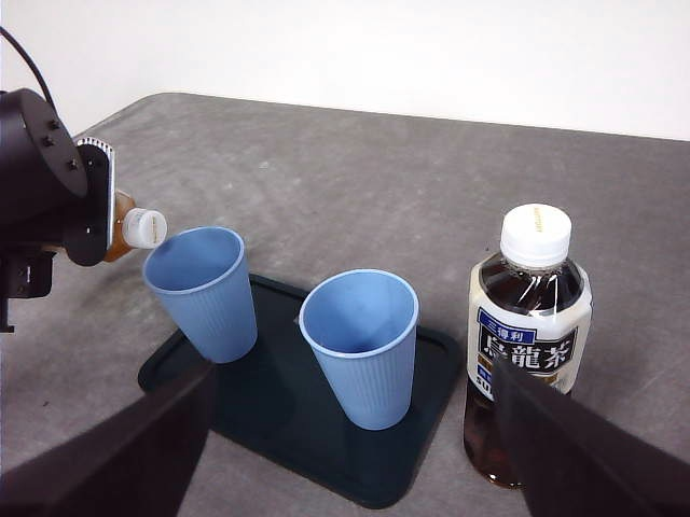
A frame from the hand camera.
1. Which side of the blue cup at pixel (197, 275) is its near side to the gripper, left or right, as the camera sees it?
right
2. If you number the objects in this photo along a horizontal line so that the blue cup gets a larger number than the bottle at pixel (530, 295), do you start counting from the right or left?
right
3. With fake shallow focus locked on the nearest part of the scene, which of the bottle at pixel (530, 295) or the blue cup would look softer?
the blue cup
4. Would the bottle at pixel (530, 295) need a longer hook than the blue cup to pull it in to the camera?
no
